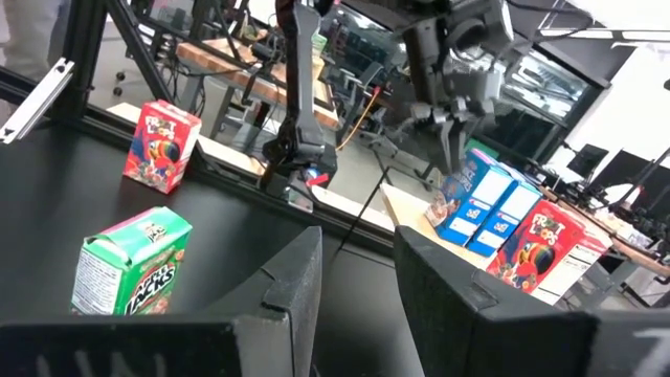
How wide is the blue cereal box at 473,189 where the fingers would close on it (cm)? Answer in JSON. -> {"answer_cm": 8.0}
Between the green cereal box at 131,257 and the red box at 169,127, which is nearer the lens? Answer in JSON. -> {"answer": "green cereal box"}
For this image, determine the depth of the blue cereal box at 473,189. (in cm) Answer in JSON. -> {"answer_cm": 45.5}
